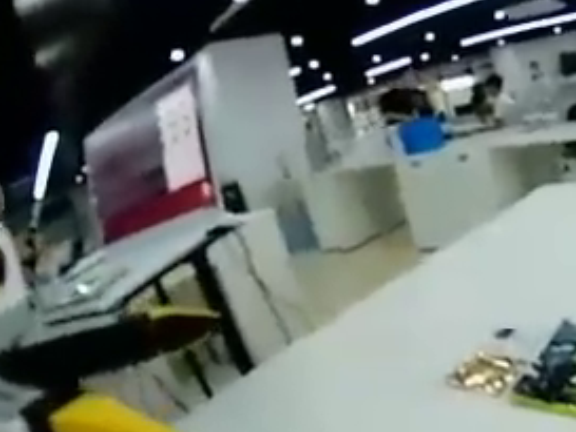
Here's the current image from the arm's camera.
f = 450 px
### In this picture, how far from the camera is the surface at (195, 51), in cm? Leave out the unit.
490.9

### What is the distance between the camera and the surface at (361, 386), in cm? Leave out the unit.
42.3

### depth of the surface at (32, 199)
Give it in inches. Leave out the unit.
190.1

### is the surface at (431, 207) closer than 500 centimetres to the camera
yes

